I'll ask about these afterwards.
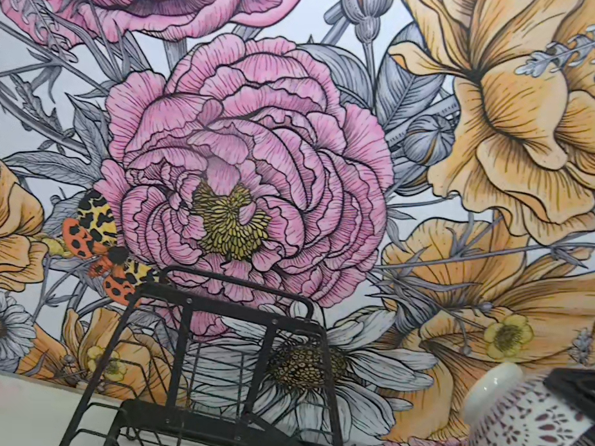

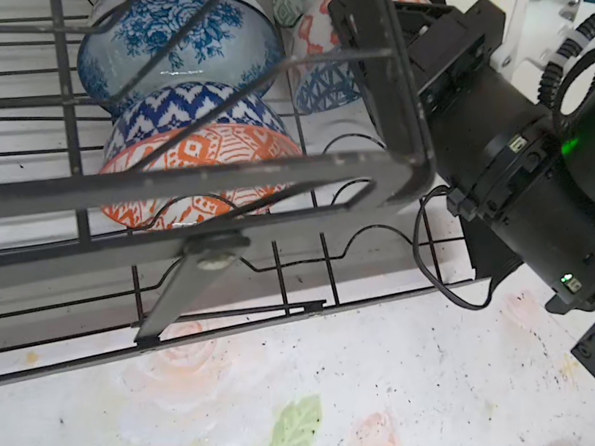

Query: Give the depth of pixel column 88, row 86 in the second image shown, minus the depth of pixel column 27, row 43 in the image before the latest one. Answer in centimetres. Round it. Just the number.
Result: -12
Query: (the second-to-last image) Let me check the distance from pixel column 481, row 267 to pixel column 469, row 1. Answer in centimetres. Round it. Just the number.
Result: 27
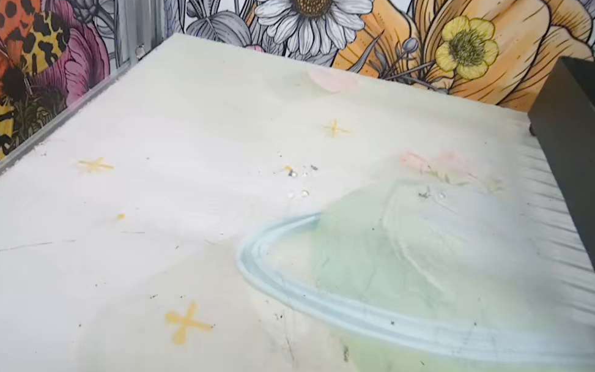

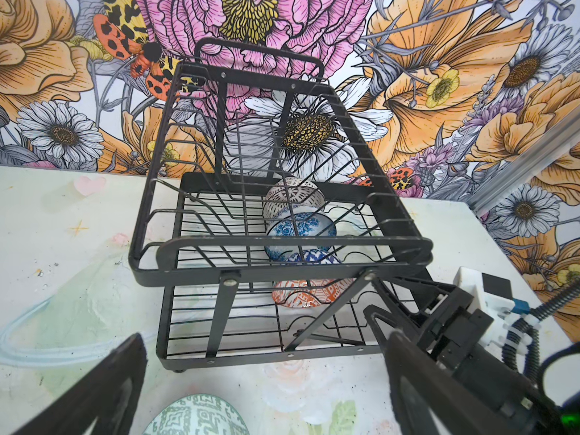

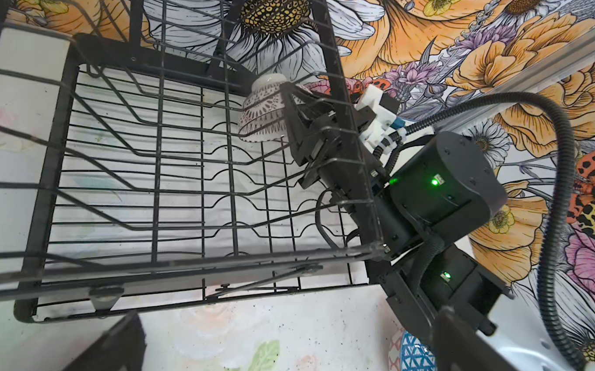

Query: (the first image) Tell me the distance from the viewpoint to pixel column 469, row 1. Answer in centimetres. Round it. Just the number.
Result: 43
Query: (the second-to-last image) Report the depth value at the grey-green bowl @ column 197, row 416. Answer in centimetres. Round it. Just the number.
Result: 25
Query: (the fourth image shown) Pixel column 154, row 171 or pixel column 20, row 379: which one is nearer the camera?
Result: pixel column 154, row 171
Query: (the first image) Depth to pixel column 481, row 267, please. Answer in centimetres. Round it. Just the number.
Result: 54
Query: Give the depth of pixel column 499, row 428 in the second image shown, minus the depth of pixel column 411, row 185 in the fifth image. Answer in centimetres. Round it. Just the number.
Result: 15
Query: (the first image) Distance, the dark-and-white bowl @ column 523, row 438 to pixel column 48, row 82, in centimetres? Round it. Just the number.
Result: 49
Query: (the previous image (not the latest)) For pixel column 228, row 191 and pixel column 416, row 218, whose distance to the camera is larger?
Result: pixel column 416, row 218
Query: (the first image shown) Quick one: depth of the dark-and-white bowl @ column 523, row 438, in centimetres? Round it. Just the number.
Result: 24
